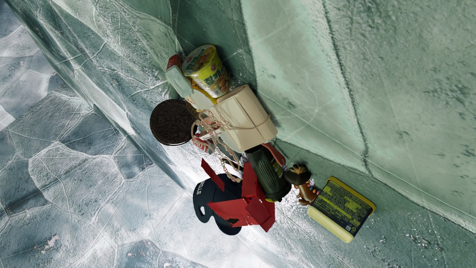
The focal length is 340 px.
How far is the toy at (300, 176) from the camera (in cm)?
95.6
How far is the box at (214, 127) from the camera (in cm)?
107.6
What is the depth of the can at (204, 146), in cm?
138.9
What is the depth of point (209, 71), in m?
0.795
